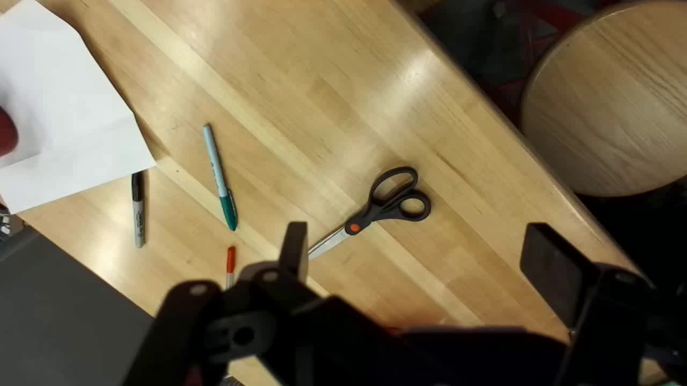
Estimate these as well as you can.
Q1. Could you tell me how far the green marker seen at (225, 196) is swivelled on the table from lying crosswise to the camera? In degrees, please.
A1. 82 degrees

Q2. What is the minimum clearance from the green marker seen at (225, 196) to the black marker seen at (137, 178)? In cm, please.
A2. 10.8 centimeters

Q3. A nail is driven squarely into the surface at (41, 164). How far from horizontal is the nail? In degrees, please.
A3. 88 degrees

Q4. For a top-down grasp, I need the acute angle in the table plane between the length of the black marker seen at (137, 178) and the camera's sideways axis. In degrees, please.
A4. 77 degrees

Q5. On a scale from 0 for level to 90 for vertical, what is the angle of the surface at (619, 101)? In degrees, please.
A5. 1 degree

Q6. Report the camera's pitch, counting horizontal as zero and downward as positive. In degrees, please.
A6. 59 degrees

